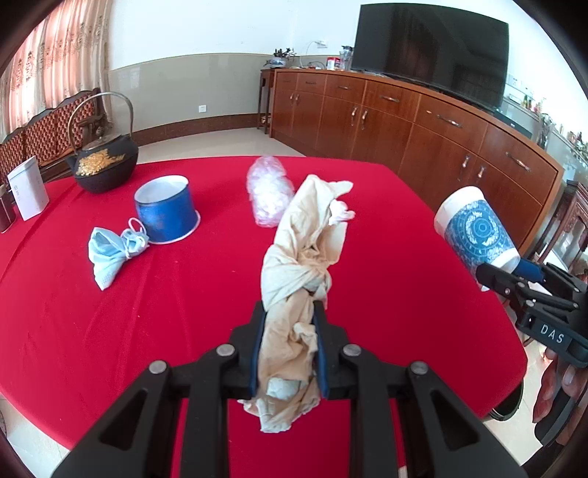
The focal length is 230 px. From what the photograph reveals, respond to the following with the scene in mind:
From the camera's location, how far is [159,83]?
1.541 m

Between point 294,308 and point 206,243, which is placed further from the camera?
point 206,243

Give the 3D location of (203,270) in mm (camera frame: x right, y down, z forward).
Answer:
(-83, 19, 210)

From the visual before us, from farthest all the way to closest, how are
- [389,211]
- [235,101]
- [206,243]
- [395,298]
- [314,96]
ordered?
[235,101], [314,96], [389,211], [206,243], [395,298]

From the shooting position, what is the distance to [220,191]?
328 mm

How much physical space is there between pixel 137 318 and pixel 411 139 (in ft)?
4.160

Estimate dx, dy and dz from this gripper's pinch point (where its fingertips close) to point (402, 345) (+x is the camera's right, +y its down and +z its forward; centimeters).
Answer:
(10.0, 4.7, 3.3)

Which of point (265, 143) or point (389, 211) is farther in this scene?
point (265, 143)

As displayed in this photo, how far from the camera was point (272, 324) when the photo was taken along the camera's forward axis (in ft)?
0.303

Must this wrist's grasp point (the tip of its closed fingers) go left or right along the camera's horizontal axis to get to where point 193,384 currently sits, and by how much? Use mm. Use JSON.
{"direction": "left", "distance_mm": 29}

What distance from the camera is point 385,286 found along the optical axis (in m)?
0.213

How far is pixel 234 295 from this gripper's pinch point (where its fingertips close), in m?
0.078

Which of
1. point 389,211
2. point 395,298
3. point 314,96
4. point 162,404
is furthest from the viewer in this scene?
point 314,96

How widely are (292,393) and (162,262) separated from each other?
19.5 centimetres

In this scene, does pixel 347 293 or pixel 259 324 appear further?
pixel 347 293

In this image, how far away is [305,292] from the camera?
0.109m

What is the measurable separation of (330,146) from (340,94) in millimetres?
401

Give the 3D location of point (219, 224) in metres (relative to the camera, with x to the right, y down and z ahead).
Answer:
(-0.083, -0.033, 0.264)

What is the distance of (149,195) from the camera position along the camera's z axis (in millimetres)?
217

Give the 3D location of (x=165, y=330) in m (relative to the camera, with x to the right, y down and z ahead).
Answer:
(-0.100, 0.066, 0.158)

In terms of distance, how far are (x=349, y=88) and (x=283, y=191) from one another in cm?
135.2

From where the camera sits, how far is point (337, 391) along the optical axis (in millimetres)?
63

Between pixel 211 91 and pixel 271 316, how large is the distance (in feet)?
8.767

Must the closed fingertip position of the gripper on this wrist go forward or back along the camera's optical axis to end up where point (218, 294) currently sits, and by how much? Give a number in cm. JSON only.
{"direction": "forward", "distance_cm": 6.1}

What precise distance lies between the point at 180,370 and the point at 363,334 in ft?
0.490

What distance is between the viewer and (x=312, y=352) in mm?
85

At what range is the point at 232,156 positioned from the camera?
44.2 cm
